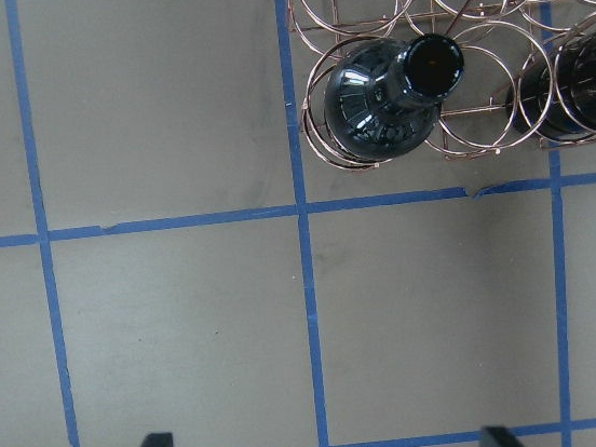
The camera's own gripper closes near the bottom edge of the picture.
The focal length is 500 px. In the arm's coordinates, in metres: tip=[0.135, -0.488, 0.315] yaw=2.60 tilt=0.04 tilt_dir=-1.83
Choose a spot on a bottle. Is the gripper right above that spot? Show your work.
Bottle: at (415, 72)
Spot straight below the gripper: (304, 300)
Offset right in the image ≈ 0.044 m
Offset up in the image ≈ 0.134 m
Image right, in the arm's axes = (cos(yaw), sin(yaw)) = (cos(2.60), sin(2.60)) = (-0.857, 0.516)
Image up, in the arm's axes = (-sin(yaw), cos(yaw)) = (-0.516, -0.857)
Move = offset right * image right + offset up * image up = 0.044 * (-0.857, 0.516) + 0.134 * (-0.516, -0.857) = (-0.107, -0.092) m
Target = tip + move = (0.135, -0.488) + (-0.107, -0.092) = (0.028, -0.580) m
Length of the move = sqrt((-0.107)^2 + (-0.092)^2) = 0.141 m
Lined up (within 0.02 m)? 0.141 >= 0.02, so no
